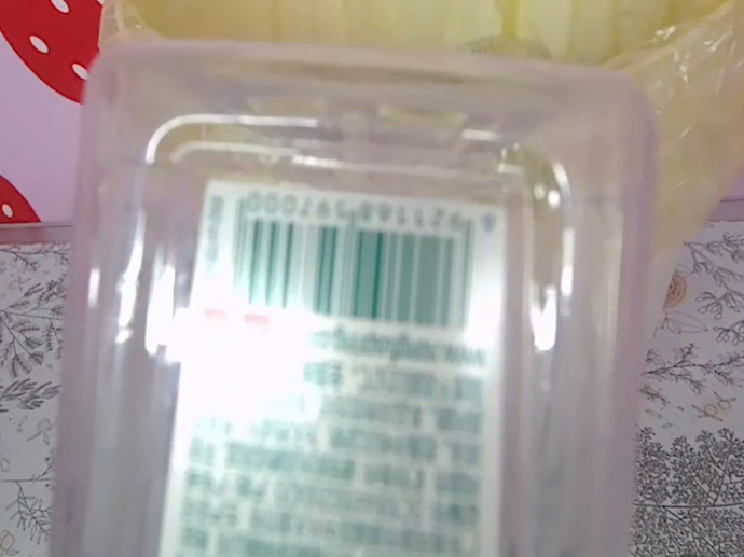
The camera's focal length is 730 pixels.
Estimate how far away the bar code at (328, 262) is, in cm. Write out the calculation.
Actual span ~ 2.0 cm
Opposite edges: (232, 251), (469, 278)
Apparent span = sqrt((469 - 232)**2 + (278 - 251)**2) = 239 px
Distance = focal length * actual span / apparent span = 730 * 2.0 / 239 = 6.1 cm
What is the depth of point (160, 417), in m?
0.062
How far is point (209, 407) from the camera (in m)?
0.061
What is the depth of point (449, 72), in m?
0.064
